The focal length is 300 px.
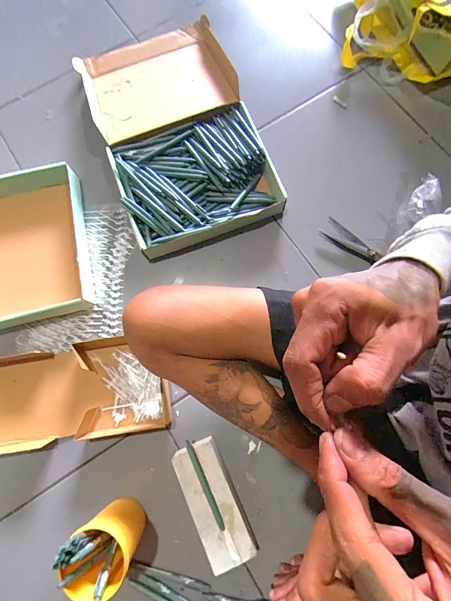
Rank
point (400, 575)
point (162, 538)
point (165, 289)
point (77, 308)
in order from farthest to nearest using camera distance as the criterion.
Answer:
1. point (77, 308)
2. point (162, 538)
3. point (165, 289)
4. point (400, 575)

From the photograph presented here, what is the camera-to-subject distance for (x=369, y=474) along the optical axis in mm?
154

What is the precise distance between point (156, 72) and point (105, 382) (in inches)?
26.74

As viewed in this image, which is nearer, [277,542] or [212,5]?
[277,542]

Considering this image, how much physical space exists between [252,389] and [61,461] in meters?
0.377

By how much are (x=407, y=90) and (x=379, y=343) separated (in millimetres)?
738

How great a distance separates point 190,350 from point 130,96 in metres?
0.649

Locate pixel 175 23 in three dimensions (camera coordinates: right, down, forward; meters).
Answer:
(-0.124, -0.680, 0.743)

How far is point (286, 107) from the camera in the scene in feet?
2.969

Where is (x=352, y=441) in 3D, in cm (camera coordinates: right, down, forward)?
(6.9, 7.6, 16.3)

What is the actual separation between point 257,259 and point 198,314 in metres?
0.257

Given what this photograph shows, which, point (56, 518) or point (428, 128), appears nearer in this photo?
point (56, 518)

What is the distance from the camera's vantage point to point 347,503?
0.145m

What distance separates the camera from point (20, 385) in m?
0.559

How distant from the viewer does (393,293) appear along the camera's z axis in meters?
0.180

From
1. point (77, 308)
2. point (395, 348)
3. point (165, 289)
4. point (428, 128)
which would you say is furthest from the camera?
point (428, 128)

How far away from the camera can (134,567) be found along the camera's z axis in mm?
492

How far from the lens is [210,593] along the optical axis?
1.587ft

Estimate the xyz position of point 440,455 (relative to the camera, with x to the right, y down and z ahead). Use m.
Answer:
(0.236, 0.170, 0.332)

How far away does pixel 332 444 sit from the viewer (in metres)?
0.164

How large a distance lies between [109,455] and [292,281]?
0.479 metres

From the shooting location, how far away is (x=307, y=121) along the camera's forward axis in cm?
72.8

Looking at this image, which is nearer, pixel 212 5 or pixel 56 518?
pixel 56 518
